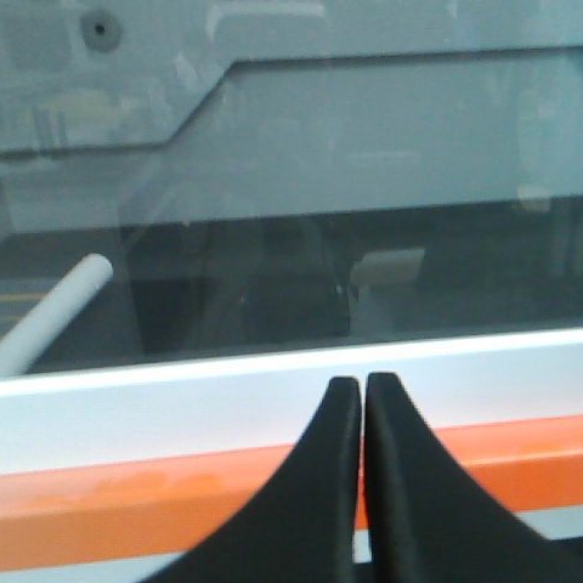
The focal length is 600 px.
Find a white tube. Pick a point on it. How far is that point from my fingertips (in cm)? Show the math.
Where the fingertips would meet: at (361, 414), depth ≈ 12.0 cm
White tube: at (54, 313), depth ≈ 57.5 cm
Forward = object depth − fingertip depth = 57.5 − 12.0 = 45.5 cm
Right of the fingertips ≈ -29.2 cm
Down from the fingertips ≈ 1.7 cm
Straight-line distance = √(forward² + right² + down²) = √(45.5² + (-29.2)² + 1.7²) = 54.1 cm
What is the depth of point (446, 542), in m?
0.064
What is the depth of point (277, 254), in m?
0.799
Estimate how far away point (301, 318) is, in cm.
61.5
